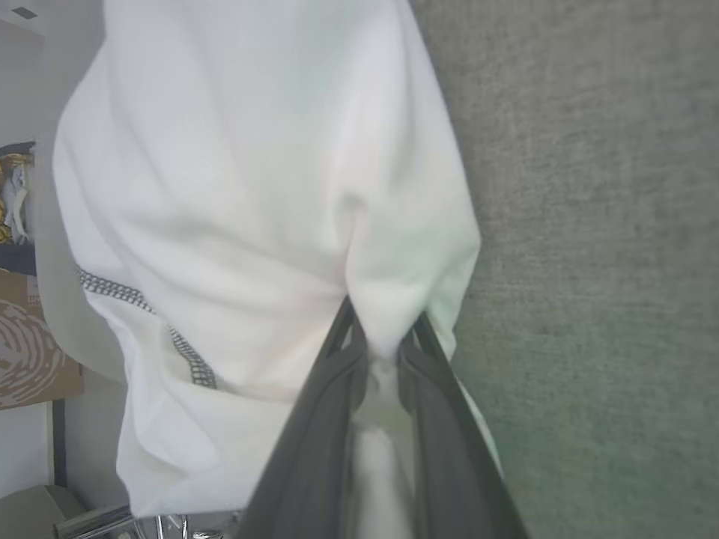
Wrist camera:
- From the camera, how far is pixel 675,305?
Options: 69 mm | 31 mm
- 69 mm
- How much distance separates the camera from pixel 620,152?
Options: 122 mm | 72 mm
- 72 mm
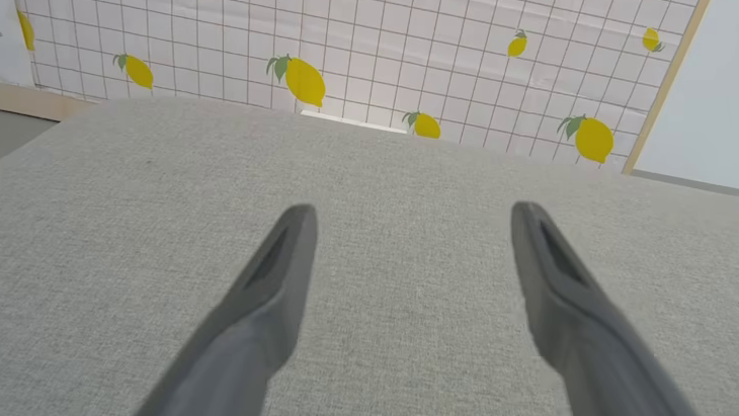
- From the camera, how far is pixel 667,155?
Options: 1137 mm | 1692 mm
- 1137 mm
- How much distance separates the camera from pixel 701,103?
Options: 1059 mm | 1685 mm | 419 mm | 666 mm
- 1059 mm
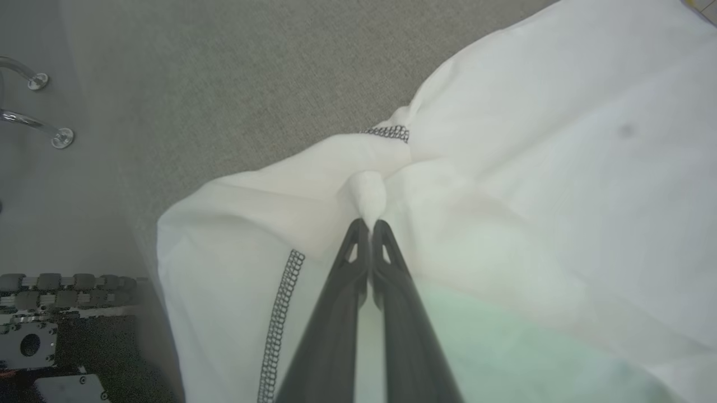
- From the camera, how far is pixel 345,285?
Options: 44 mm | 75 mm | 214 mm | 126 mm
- 75 mm
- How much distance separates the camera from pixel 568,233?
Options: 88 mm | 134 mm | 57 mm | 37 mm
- 134 mm
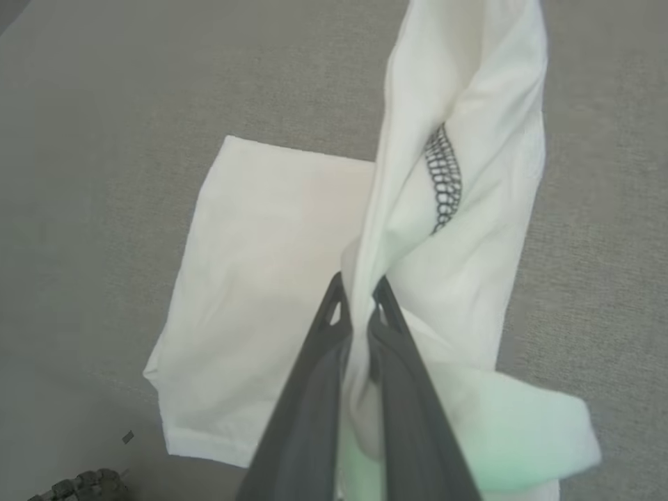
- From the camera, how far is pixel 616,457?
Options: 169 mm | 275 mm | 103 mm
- 169 mm
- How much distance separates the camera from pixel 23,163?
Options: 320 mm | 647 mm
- 320 mm
